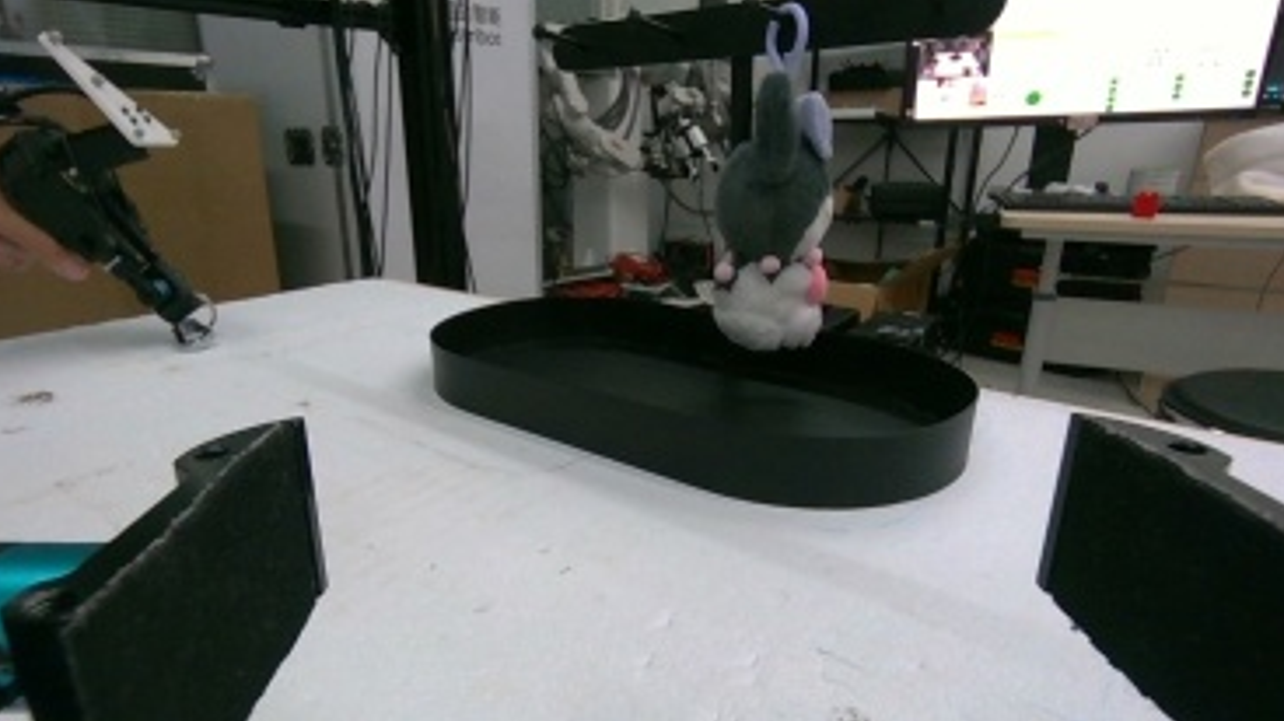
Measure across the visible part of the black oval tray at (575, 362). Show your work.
Real size ≈ 25.0 cm
Edge pixels: (435, 351), (966, 448)
Apparent size = √((966 − 435)² + (448 − 351)²) = 540 px
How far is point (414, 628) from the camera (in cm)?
22.0
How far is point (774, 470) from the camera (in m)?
0.286
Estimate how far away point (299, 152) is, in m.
2.164
